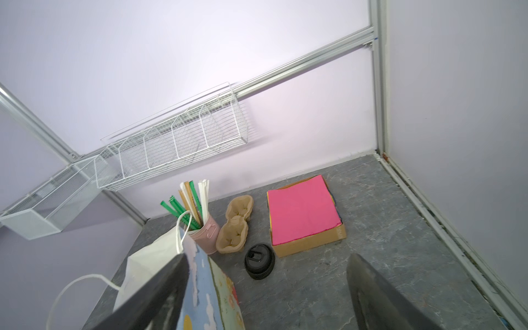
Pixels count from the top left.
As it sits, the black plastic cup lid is 1.4 in tall.
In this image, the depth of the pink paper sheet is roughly 22.9 in.
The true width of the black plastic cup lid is 3.4 in.
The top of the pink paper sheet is 2.4 in above the table.
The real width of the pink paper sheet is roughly 7.8 in.
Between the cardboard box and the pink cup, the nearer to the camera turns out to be the cardboard box.
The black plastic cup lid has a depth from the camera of 20.7 in.
